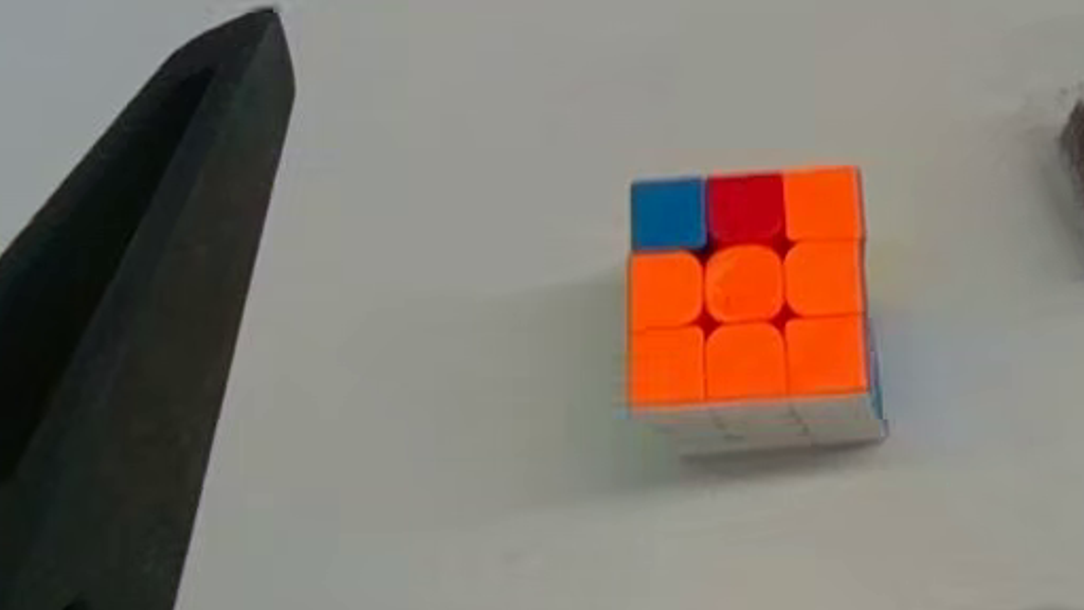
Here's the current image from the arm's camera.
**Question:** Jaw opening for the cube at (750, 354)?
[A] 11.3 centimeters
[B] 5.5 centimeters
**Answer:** B

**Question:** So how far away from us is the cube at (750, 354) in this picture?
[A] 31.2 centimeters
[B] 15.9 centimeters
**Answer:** A

